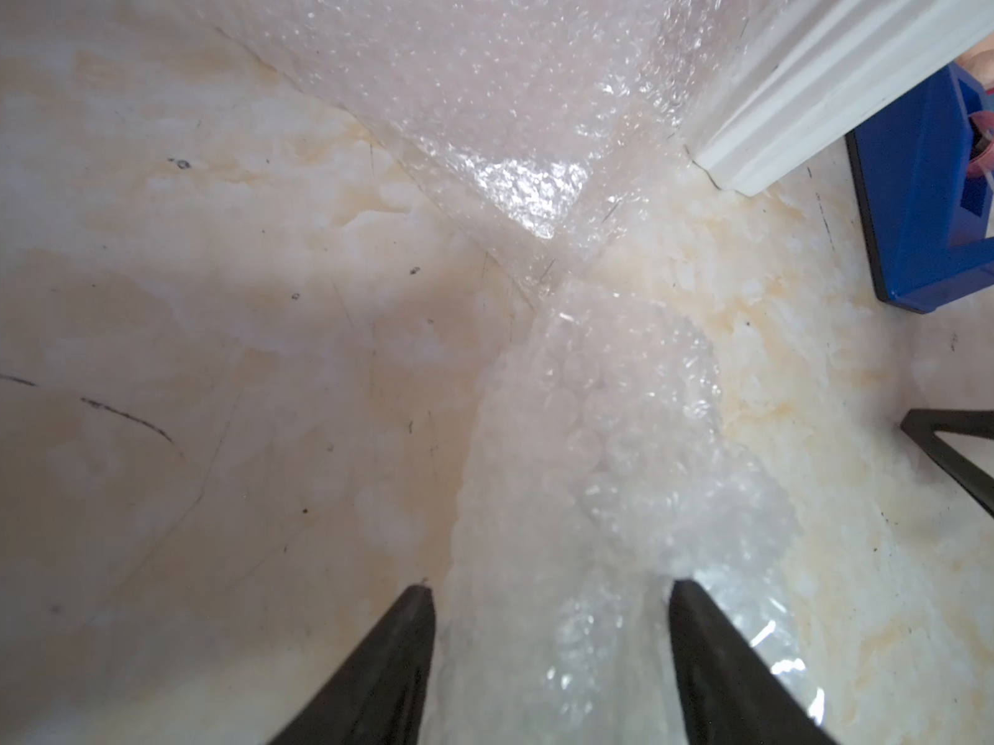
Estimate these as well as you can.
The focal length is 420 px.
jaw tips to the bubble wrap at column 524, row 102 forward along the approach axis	5.1 inches
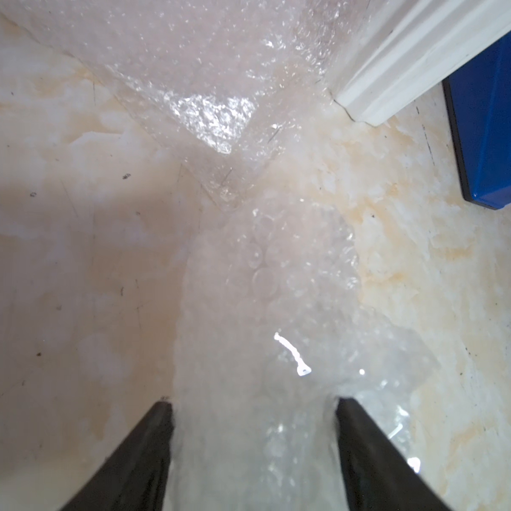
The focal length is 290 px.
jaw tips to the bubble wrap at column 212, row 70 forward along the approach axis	4.6 inches
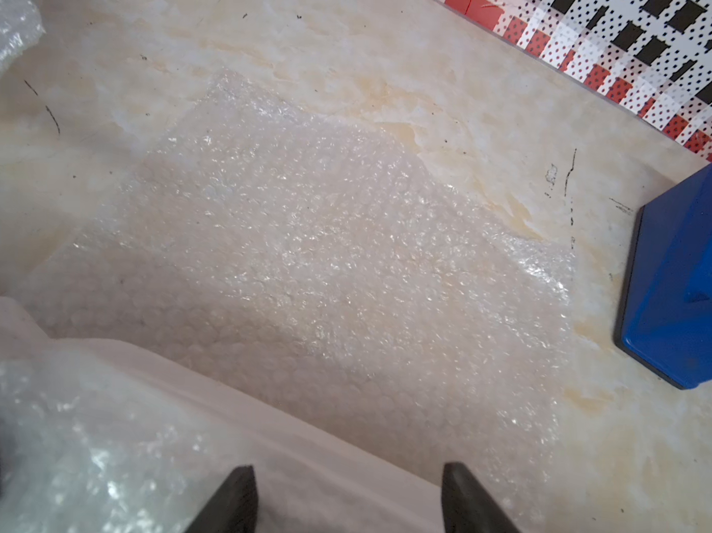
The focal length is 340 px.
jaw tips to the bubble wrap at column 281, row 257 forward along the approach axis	5.8 inches
